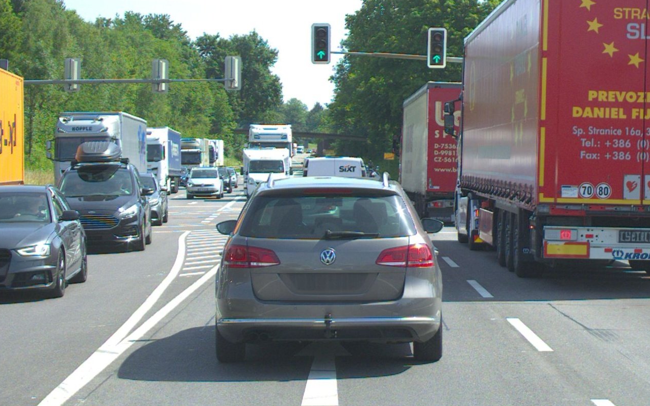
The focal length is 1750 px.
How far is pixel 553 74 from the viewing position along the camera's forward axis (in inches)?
811

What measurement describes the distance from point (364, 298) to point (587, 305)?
8.44 m

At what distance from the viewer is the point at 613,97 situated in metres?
20.8

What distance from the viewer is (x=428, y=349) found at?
12.9 m

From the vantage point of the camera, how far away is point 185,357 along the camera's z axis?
14.3m

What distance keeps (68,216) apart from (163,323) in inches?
259

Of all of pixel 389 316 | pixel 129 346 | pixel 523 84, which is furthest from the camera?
pixel 523 84

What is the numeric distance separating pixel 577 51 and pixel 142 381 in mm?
9659

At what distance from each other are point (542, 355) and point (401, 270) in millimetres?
2291

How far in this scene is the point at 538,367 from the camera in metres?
13.6

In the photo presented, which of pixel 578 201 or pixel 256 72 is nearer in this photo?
pixel 578 201

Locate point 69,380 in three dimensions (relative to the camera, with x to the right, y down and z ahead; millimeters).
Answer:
(-1875, 1298, 12890)

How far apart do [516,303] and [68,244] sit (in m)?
5.75

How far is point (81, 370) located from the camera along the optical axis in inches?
534

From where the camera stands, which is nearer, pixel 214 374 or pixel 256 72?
pixel 214 374

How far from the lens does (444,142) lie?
47.9 meters

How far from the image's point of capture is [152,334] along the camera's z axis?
53.3 feet

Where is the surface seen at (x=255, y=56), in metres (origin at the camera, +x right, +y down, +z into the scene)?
(-2.76, -5.80, 69.57)

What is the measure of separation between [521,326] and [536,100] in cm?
701

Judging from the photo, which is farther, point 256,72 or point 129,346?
point 256,72

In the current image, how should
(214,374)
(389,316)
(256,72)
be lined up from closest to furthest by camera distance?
(389,316)
(214,374)
(256,72)

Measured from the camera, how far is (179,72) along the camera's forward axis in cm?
7004

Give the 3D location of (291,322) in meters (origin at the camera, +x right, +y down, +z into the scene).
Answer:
(-0.23, 0.83, 12.37)
